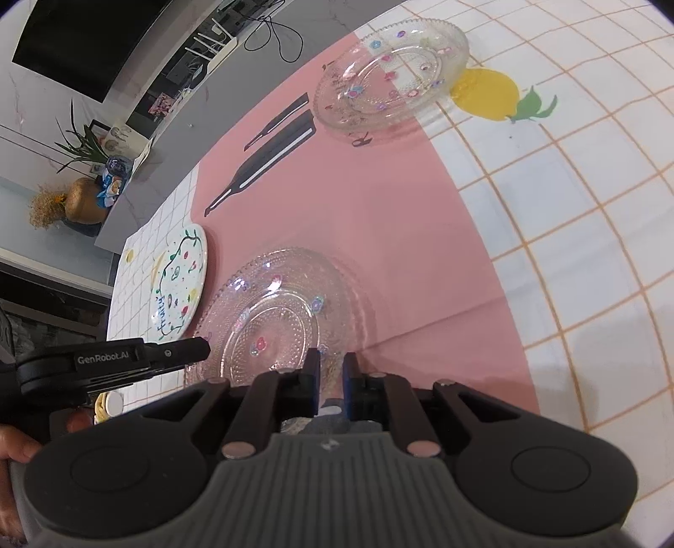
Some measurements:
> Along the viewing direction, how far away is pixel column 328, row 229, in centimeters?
22.0
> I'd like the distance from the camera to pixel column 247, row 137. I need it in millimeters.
350
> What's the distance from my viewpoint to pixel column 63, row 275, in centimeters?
168.1
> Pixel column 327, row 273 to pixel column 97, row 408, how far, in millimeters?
493
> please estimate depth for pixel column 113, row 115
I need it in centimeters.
126.0
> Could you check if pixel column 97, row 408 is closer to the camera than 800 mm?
yes
